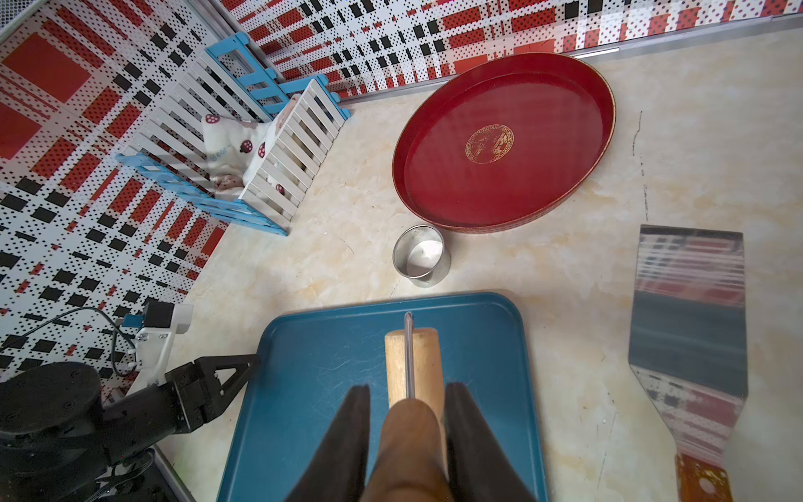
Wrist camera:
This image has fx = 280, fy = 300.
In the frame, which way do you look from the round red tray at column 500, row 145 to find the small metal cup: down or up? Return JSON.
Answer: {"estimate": "down"}
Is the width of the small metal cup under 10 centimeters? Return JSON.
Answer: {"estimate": true}
